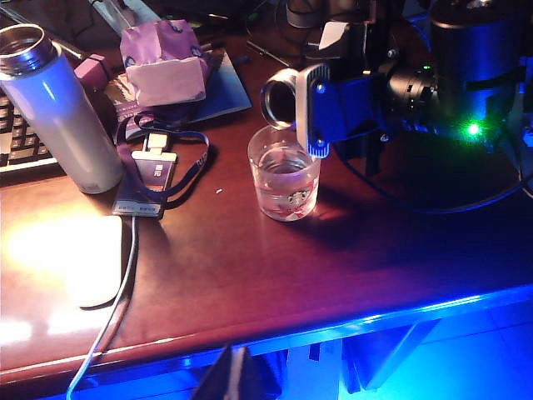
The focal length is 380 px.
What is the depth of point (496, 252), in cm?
41.5
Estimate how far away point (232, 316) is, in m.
0.386
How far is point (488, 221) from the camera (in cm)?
43.9
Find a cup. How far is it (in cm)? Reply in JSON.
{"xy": [286, 172], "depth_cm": 41.3}
